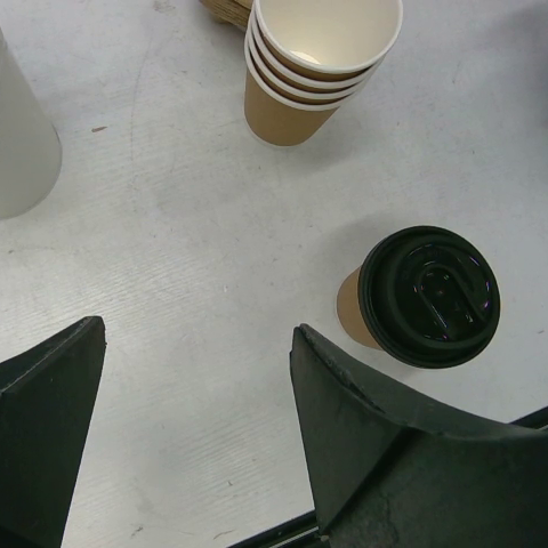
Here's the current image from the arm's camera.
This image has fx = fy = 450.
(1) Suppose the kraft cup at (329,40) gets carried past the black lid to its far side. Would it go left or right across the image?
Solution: right
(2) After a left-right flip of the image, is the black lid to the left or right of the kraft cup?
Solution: left
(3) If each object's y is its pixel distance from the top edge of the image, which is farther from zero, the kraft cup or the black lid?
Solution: the black lid
